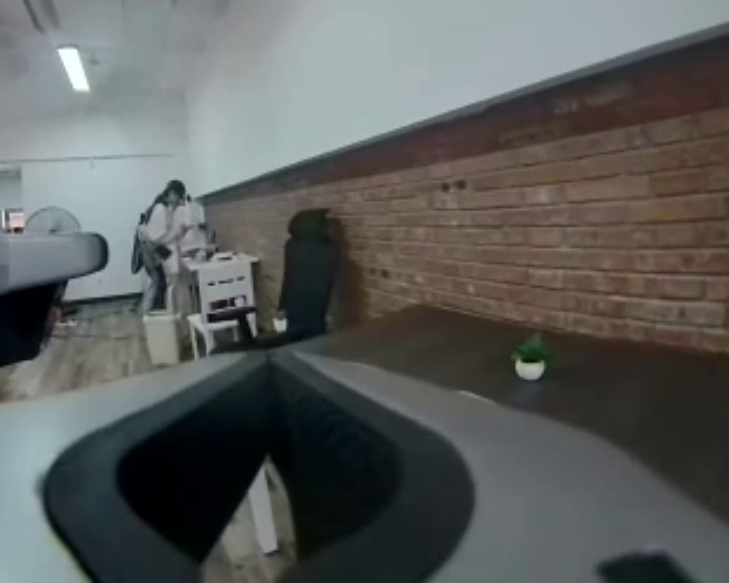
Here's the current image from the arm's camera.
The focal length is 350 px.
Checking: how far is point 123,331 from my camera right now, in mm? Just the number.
3289
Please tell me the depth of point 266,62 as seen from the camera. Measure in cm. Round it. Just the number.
187
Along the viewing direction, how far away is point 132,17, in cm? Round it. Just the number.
211
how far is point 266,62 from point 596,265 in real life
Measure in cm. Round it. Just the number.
209
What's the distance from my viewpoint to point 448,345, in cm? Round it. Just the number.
107
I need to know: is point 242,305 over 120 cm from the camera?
Yes
